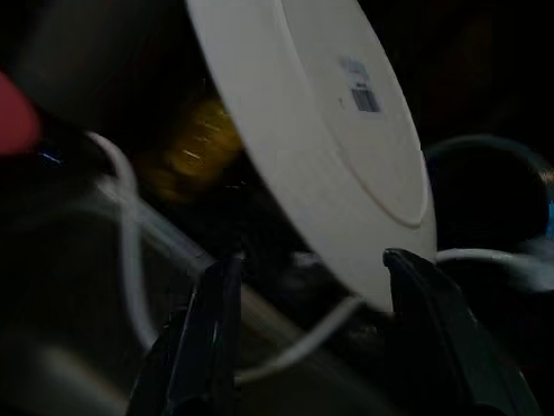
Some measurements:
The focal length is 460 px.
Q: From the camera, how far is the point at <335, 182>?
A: I'd estimate 17.1 centimetres.
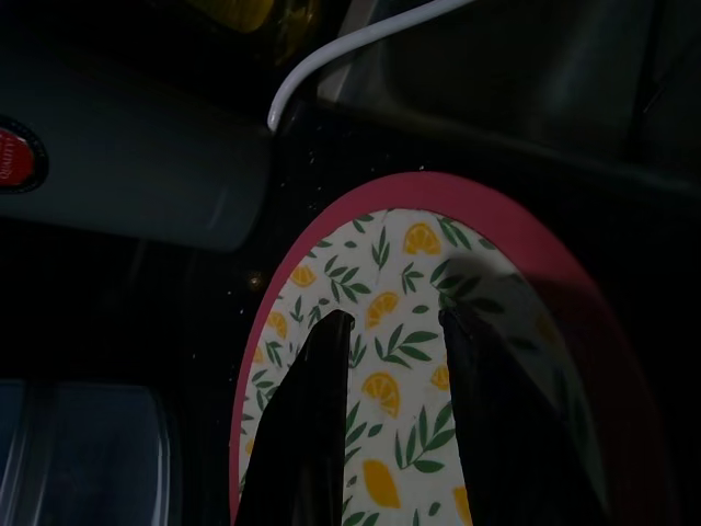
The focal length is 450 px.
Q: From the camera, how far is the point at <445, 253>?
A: I'd estimate 16.0 centimetres.
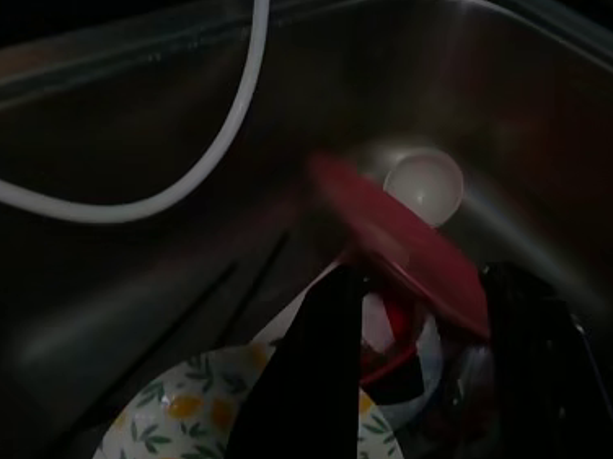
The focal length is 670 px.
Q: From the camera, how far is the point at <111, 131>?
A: I'd estimate 40.7 centimetres.
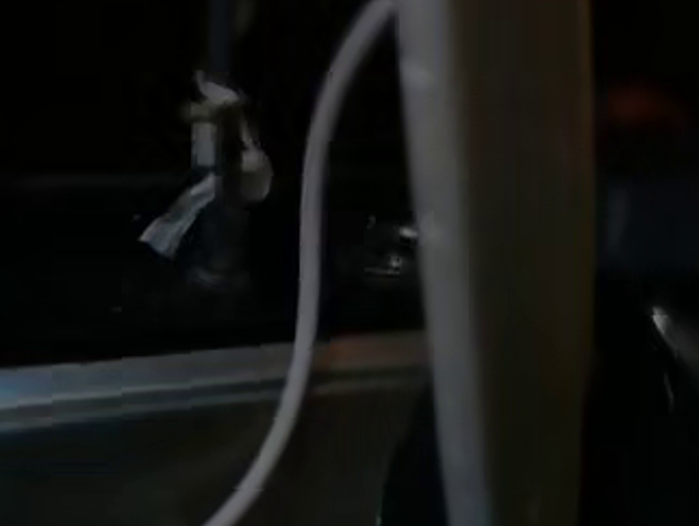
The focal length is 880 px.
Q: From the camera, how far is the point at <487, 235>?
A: I'd estimate 6.6 centimetres.
